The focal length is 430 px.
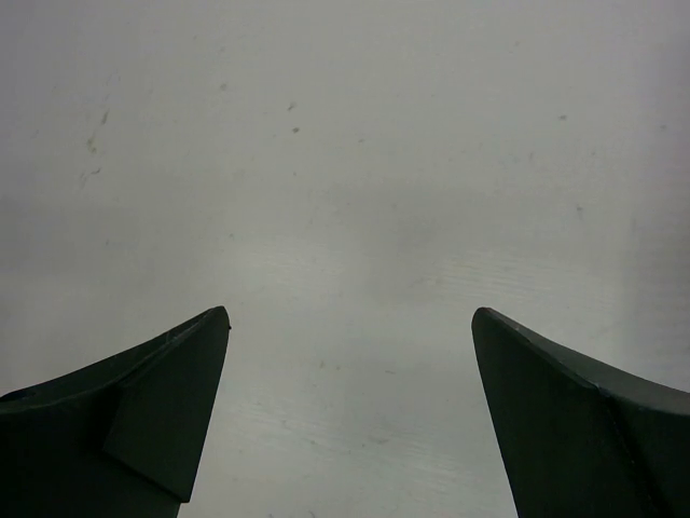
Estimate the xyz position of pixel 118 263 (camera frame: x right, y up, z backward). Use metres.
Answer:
(-0.260, 0.002, -0.464)

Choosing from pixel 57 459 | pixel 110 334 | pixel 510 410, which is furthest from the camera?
pixel 110 334

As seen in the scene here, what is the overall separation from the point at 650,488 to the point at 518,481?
0.171 feet

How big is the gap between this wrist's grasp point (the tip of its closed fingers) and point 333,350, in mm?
242

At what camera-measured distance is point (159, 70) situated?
49.3cm

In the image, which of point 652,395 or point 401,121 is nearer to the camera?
point 652,395

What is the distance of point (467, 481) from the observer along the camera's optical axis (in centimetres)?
33.7

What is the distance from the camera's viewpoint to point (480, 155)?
374 mm

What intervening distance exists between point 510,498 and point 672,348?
0.167m

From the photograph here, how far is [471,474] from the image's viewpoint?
337mm

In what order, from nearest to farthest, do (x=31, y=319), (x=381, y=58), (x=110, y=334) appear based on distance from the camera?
(x=381, y=58) < (x=110, y=334) < (x=31, y=319)

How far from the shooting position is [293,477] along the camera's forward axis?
0.375m

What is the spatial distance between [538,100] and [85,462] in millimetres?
402

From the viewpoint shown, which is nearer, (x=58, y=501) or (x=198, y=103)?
(x=58, y=501)

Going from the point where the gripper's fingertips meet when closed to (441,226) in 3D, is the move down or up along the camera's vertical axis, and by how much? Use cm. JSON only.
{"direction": "up", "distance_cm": 5.3}

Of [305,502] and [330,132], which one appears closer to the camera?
[305,502]

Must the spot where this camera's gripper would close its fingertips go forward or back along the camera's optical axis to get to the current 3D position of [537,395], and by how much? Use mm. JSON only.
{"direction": "back", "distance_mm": 51}

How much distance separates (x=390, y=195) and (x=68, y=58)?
18.61 inches

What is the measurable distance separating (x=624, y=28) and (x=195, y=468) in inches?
17.58

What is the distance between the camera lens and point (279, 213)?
41.9cm

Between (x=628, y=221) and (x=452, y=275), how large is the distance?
143 mm

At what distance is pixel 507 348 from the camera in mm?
118

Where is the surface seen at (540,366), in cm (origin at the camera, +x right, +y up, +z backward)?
(4.3, -2.3, -9.7)

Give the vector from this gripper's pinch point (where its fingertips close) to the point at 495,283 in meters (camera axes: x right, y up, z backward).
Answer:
(0.120, 0.003, -0.205)

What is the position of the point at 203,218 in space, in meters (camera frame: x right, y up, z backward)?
(-0.158, 0.049, -0.443)

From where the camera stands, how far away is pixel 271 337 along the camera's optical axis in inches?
15.81

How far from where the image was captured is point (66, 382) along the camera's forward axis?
8.1cm
